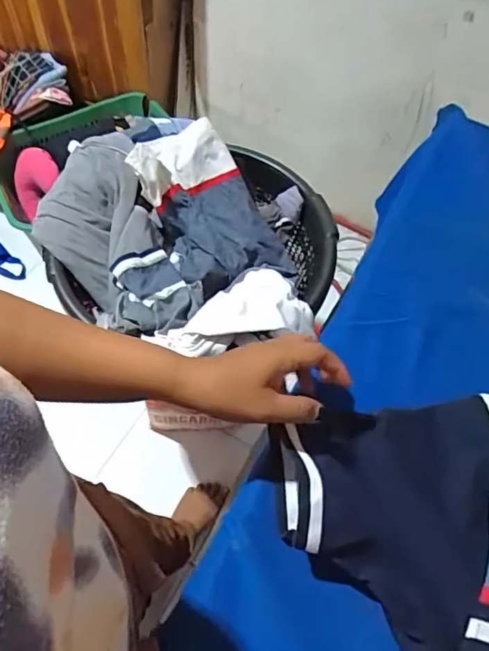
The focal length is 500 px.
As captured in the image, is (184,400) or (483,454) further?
(483,454)

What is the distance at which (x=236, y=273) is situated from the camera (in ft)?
2.837

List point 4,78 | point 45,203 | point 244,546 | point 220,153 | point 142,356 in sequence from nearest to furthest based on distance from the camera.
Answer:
point 142,356
point 244,546
point 45,203
point 220,153
point 4,78

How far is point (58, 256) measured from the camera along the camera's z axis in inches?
31.94

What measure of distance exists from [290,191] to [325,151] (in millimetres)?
813

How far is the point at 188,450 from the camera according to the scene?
4.386 feet

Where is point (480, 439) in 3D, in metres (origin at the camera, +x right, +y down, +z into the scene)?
(0.203, 0.097, 0.476)

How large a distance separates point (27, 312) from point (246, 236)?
55.8 centimetres

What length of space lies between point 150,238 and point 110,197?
0.104 metres

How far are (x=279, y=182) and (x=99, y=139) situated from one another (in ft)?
1.164

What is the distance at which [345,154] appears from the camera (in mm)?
1586

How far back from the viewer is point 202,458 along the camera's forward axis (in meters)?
1.342

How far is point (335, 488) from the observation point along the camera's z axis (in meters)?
0.416

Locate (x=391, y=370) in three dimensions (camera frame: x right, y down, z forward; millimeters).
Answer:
(152, 44, 557)

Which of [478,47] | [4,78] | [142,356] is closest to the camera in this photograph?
[142,356]

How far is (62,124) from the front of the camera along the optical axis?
1537 millimetres

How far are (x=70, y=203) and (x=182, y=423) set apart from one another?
66.5 centimetres

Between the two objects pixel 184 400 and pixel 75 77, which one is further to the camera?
pixel 75 77

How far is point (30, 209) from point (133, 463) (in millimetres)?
899

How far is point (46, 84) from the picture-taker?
63.01 inches

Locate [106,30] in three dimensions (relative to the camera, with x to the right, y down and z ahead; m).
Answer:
(-0.463, -0.995, 1.559)

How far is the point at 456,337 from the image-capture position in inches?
21.28

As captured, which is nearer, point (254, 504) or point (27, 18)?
point (254, 504)
